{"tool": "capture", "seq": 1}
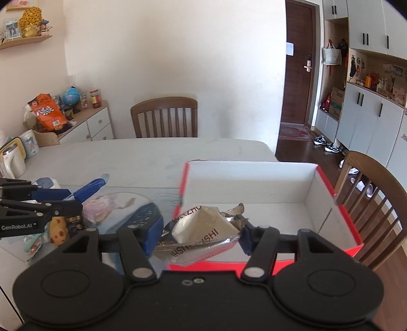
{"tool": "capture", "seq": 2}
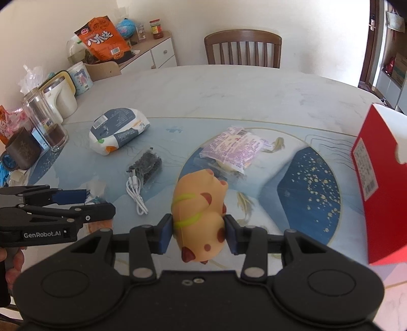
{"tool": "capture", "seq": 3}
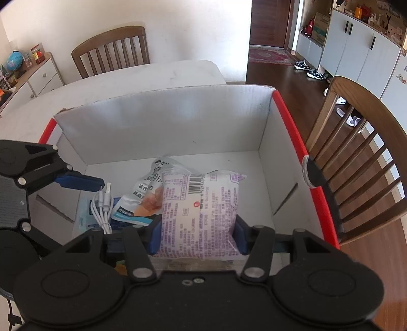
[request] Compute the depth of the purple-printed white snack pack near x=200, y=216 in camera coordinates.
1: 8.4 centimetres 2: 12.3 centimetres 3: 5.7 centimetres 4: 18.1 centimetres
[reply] 2
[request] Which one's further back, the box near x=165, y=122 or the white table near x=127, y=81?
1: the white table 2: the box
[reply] 1
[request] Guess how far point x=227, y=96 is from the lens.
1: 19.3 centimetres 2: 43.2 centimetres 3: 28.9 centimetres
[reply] 1
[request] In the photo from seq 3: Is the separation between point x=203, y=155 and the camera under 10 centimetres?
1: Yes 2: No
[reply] 2
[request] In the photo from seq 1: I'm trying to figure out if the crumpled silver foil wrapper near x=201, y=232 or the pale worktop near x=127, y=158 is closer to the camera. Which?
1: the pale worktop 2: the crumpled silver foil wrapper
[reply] 2
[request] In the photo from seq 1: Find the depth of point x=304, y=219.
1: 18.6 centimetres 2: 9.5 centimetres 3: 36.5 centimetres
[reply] 3
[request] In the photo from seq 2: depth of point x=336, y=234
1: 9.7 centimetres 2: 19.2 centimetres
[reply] 2
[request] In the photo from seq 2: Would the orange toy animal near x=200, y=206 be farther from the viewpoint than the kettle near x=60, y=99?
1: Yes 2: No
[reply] 2
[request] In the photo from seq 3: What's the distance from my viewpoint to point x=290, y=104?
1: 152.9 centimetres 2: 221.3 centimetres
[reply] 1
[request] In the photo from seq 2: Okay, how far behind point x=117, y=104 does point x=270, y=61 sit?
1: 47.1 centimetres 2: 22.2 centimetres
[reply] 1
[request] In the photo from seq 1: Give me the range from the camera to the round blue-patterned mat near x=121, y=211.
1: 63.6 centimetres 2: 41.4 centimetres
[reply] 2
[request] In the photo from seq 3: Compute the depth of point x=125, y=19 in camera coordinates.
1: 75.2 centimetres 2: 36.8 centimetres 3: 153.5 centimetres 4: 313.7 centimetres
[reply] 1
